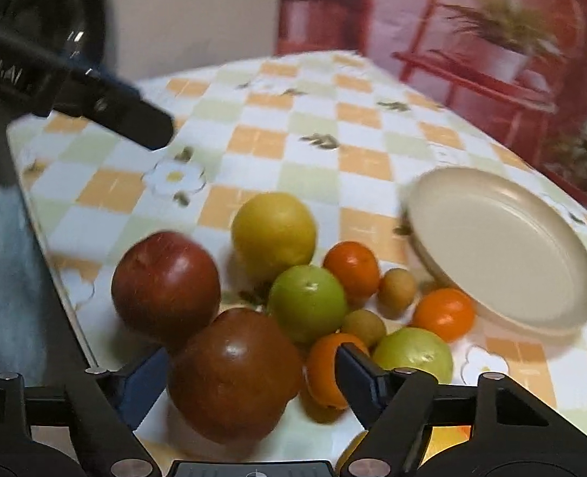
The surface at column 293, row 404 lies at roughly 8 inches from the camera.
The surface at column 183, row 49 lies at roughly 47 inches from the camera.
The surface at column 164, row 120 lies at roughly 7 inches from the camera.
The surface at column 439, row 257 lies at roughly 12 inches from the camera.
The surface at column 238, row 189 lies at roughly 13 inches from the camera.
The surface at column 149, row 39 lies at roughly 46 inches from the camera.
